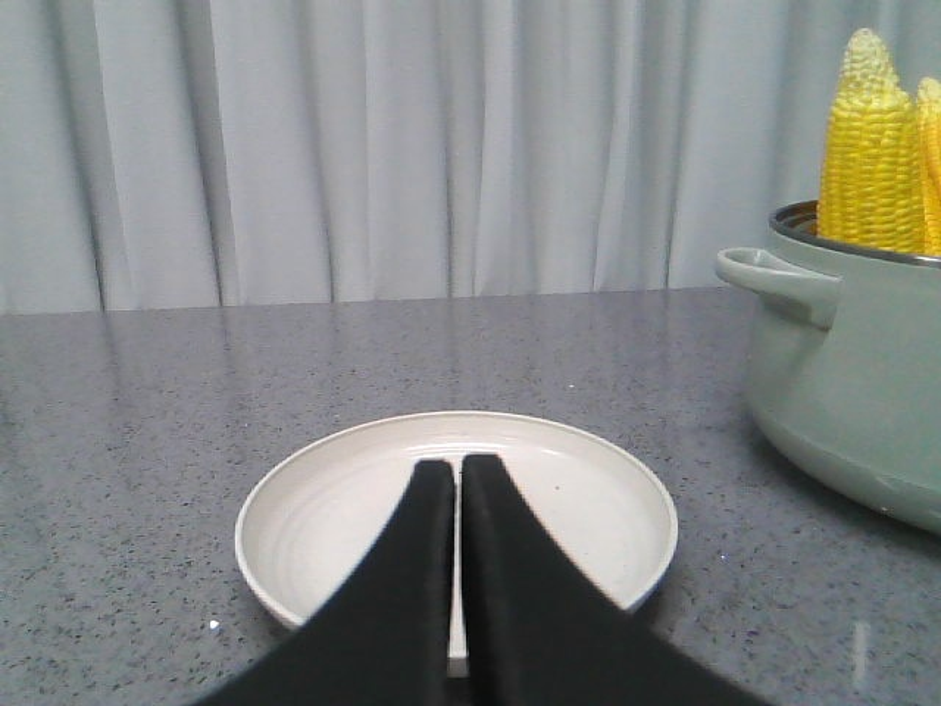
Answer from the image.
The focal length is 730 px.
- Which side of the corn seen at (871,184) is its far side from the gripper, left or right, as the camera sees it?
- right
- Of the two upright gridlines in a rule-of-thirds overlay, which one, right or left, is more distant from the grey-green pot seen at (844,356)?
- left
